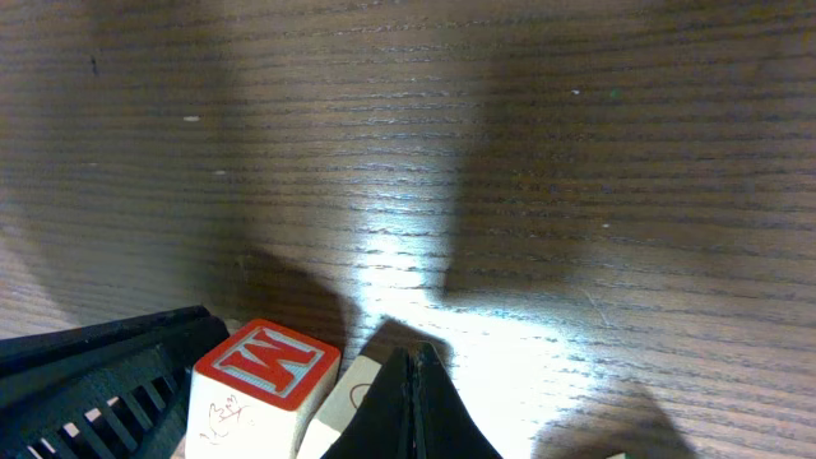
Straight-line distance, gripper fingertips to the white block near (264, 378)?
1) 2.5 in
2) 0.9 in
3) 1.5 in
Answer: 3
